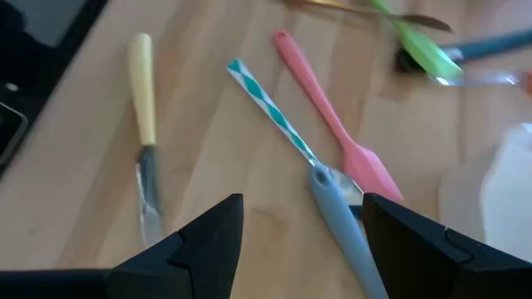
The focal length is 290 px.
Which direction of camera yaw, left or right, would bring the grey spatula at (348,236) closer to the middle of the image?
right
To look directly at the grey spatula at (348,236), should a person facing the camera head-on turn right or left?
left
